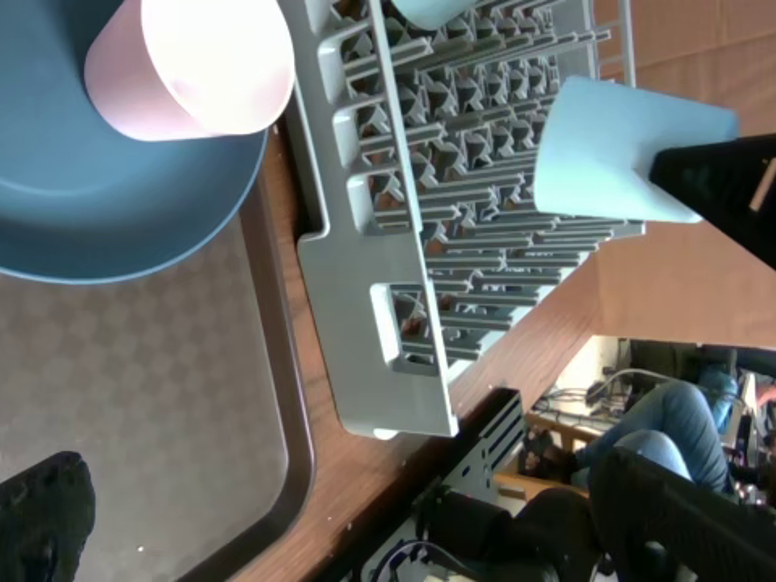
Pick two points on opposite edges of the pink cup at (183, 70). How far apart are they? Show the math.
True span ≈ 9.8 cm
Endpoints: (86, 70), (293, 70)
Span in the image = 293 - 86 = 207 px
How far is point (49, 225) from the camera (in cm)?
24.7
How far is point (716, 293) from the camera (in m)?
0.75
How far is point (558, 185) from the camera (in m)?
0.29
